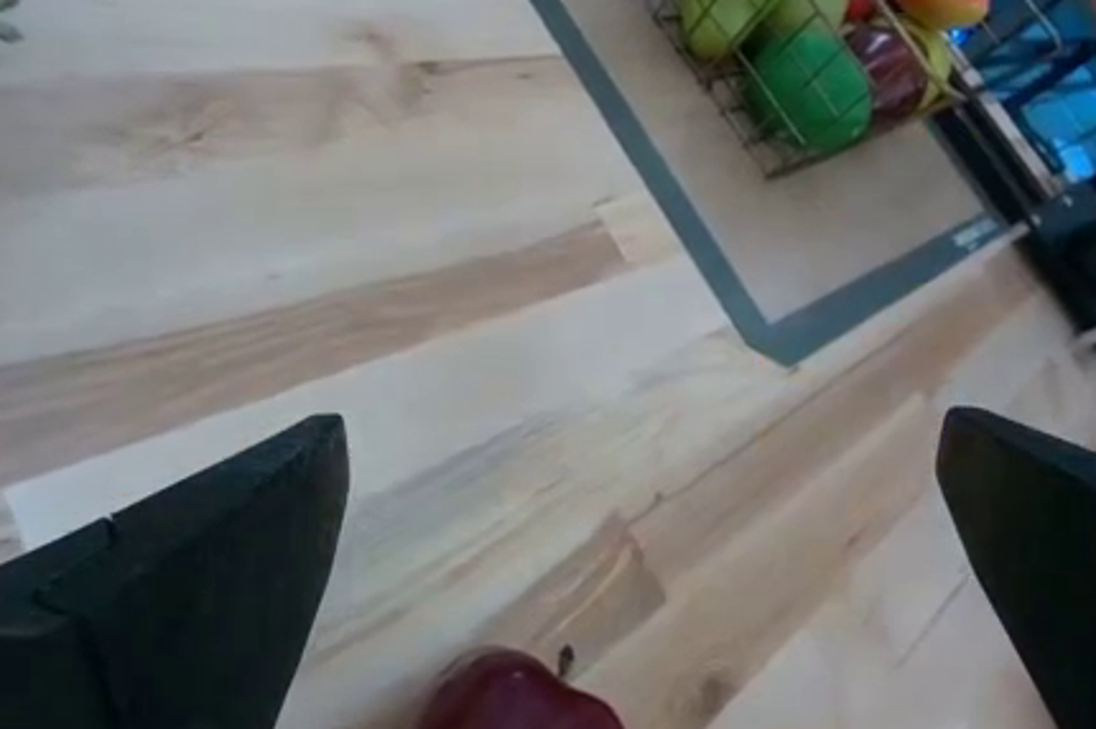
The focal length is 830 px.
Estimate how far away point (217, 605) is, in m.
0.076
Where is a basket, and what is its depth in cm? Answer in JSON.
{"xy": [816, 16], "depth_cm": 46.8}
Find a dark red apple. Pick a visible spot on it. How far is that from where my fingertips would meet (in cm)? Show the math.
Where the fingertips would meet: at (645, 451), depth ≈ 11.0 cm
Dark red apple: at (521, 704), depth ≈ 21.5 cm
Ahead = object depth − fingertip depth = 21.5 − 11.0 = 10.5 cm
Right of the fingertips ≈ -2.2 cm
Down from the fingertips ≈ 8.5 cm
Distance = √(ahead² + right² + down²) = √(10.5² + (-2.2)² + 8.5²) = 13.7 cm
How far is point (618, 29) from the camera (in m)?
0.511
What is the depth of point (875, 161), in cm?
63.4
